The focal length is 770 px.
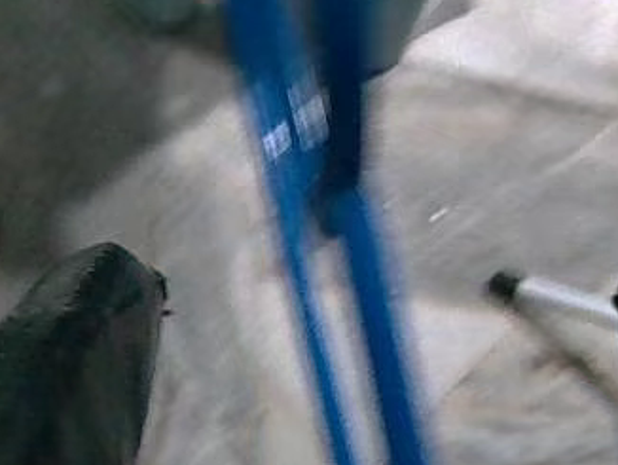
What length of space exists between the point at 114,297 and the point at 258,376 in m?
0.708

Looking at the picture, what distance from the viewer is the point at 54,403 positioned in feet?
0.219

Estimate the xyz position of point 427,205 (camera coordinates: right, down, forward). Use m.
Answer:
(0.138, -0.030, 0.897)

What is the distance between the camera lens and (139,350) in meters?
0.092

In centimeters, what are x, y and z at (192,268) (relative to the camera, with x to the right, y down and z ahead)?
(-11.9, 3.8, 79.2)

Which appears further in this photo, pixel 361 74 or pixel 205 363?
pixel 205 363

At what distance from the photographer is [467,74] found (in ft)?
3.187

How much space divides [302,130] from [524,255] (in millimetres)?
804

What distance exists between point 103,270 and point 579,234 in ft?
3.057

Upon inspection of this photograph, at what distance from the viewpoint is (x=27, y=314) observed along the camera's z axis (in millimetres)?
77

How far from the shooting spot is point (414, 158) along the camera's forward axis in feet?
2.991

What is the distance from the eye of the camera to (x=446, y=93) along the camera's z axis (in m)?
0.953

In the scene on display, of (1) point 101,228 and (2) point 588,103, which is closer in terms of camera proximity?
(1) point 101,228

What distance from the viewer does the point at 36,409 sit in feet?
0.214

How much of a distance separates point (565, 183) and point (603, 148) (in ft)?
0.280

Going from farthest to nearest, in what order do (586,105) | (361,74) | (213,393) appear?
(586,105) > (213,393) > (361,74)

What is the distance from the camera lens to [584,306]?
0.837 m

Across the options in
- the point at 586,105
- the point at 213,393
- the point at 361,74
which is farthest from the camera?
the point at 586,105

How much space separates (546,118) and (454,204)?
0.193m

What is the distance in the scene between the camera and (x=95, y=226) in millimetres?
779

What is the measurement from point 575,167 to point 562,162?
0.020m

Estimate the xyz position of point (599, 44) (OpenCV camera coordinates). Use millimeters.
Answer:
(398, -256, 1054)

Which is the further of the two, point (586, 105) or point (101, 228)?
point (586, 105)
